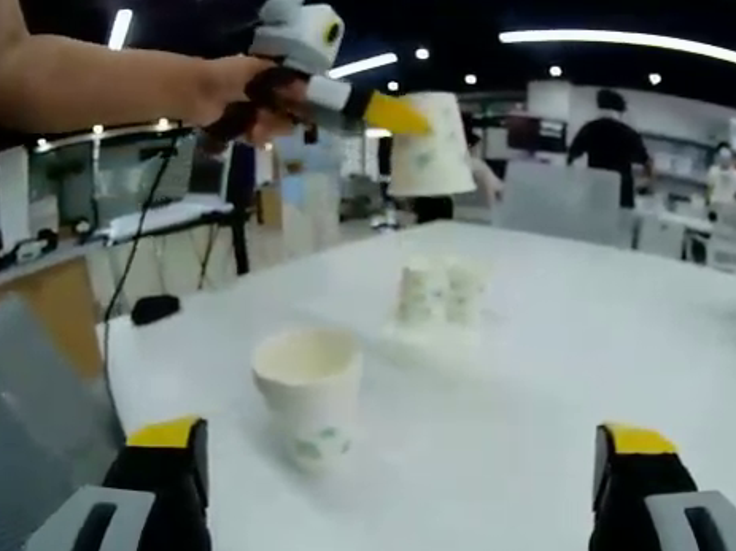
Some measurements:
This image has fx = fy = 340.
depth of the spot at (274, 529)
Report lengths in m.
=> Roughly 0.17 m.
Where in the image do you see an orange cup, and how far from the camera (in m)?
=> No orange cup in view, so I can't say.
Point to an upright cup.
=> (307, 391)
